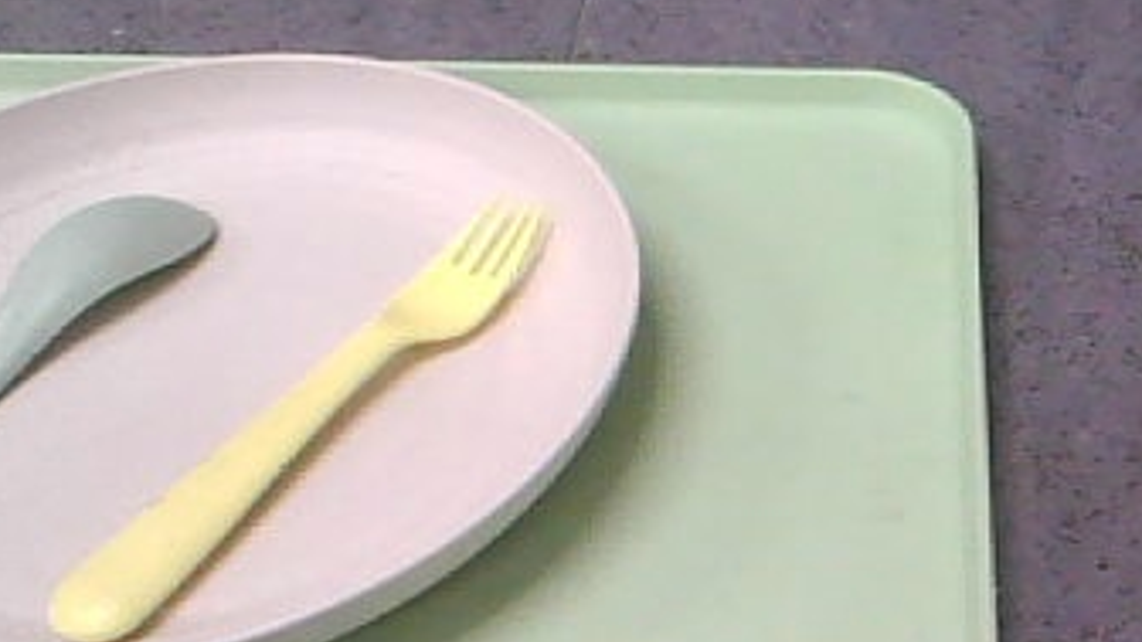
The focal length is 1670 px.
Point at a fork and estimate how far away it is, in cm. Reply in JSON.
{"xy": [124, 582], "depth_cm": 35.9}
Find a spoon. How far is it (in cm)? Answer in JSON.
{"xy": [103, 249], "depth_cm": 43.9}
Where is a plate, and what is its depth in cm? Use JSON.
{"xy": [338, 168], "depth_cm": 47.8}
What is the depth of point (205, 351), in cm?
42.7
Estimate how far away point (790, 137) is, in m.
0.50
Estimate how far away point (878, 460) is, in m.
0.39
